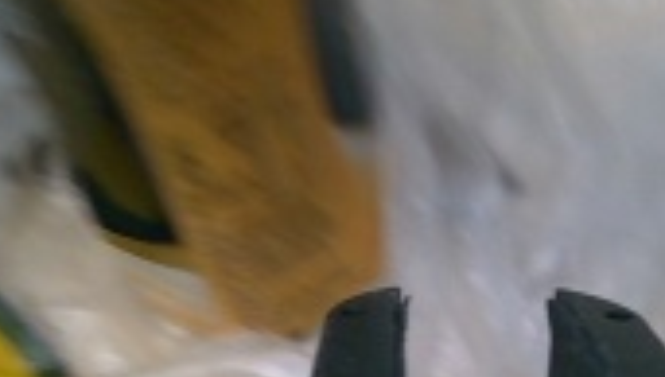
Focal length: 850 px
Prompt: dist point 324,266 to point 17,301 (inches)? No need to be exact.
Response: 3 in

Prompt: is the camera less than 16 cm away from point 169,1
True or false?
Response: True

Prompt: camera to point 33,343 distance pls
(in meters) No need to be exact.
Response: 0.16 m

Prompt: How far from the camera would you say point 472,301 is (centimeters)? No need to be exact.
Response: 15 cm

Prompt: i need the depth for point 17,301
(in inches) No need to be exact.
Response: 7 in

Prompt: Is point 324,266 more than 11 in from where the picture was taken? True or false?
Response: False

